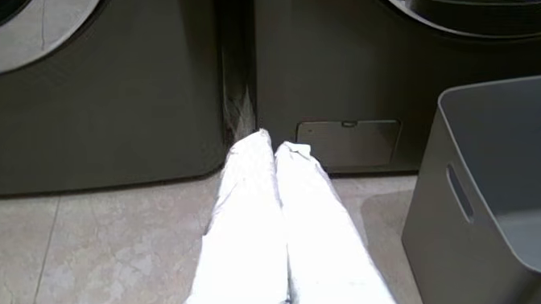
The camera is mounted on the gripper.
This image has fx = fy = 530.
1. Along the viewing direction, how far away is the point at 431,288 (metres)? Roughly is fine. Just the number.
0.75
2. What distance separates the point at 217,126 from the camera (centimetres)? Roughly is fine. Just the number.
87
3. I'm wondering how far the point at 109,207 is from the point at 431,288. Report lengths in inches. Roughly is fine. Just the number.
22
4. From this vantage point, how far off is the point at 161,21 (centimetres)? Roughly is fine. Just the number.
68
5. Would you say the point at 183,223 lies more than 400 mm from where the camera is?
Yes
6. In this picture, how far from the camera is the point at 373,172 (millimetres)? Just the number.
980
